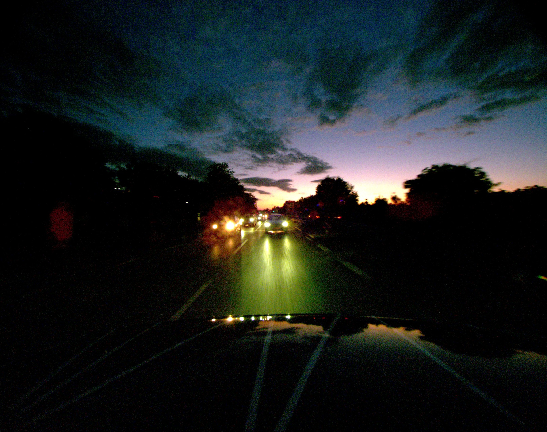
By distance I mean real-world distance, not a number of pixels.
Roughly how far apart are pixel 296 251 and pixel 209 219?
123 feet

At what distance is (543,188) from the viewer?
192 feet

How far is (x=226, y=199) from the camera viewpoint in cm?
5618

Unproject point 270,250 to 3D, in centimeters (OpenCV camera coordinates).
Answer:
(-17, 140, 842)

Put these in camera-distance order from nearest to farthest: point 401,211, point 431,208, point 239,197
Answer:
point 431,208, point 401,211, point 239,197

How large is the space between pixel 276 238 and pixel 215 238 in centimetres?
472

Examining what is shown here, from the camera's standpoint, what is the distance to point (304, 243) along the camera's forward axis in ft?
33.5

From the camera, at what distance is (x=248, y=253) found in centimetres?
816

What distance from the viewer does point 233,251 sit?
8.69m

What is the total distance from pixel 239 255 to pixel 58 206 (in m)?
25.2

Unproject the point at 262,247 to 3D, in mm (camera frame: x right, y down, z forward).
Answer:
(-613, 1436, 9443)

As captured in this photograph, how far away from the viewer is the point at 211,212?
3925cm

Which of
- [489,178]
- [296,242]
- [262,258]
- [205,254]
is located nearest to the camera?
[262,258]

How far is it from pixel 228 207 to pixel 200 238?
4410 cm

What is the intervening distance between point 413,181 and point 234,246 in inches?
941

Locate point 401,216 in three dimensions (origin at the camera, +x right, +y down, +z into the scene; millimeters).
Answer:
(18721, -249, 28251)

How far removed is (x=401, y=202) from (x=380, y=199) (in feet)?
81.7

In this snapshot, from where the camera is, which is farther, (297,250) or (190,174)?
(190,174)

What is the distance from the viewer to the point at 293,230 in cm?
1729

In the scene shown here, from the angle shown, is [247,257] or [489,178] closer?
[247,257]

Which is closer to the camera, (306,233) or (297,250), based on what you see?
(297,250)

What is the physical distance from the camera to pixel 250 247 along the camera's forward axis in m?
9.43

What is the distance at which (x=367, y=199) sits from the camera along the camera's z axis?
33.4 metres
